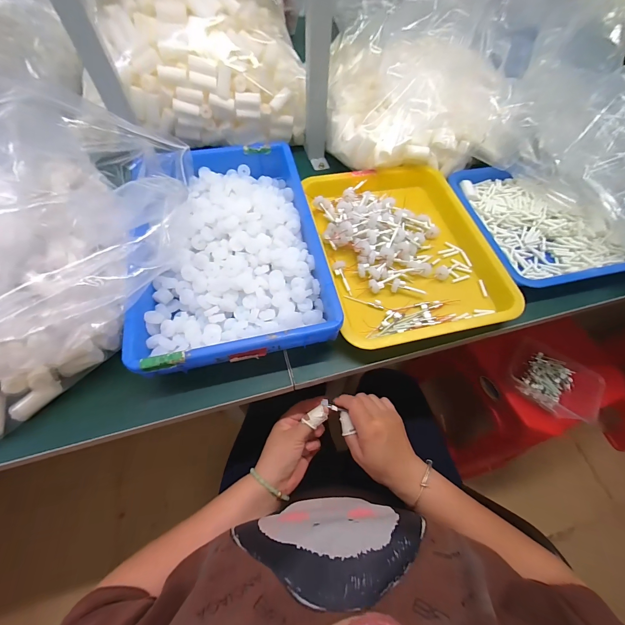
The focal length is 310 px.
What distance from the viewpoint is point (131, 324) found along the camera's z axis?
35.5 centimetres

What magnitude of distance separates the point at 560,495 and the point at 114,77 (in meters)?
1.740

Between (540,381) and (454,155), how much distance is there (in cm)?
47.8

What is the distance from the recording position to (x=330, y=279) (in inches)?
15.49

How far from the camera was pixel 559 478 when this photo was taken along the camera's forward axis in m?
1.114

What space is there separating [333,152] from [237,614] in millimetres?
618

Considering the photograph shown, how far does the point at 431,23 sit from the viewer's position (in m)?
0.483

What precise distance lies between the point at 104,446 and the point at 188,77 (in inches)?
39.93

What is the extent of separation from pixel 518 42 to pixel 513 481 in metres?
1.609

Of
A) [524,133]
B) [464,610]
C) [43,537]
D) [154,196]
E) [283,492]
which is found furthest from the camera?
[43,537]

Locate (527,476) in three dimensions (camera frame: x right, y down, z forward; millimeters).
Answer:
(939, 719, 1283)

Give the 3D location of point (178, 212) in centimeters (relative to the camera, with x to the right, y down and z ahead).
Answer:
(-18.9, -14.0, 44.9)

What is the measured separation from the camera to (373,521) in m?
0.297

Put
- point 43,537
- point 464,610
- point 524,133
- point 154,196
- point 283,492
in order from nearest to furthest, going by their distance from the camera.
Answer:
point 464,610
point 283,492
point 154,196
point 524,133
point 43,537

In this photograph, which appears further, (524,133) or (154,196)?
(524,133)

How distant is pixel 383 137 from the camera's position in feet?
1.676

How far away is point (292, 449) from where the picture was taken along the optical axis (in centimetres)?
39.2

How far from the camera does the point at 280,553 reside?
0.835 feet

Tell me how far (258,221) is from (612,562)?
5.182 ft

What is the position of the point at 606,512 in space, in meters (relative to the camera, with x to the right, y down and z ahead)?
(0.962, 0.657, 0.949)

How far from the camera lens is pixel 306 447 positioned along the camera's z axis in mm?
418

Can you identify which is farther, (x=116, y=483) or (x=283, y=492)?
(x=116, y=483)
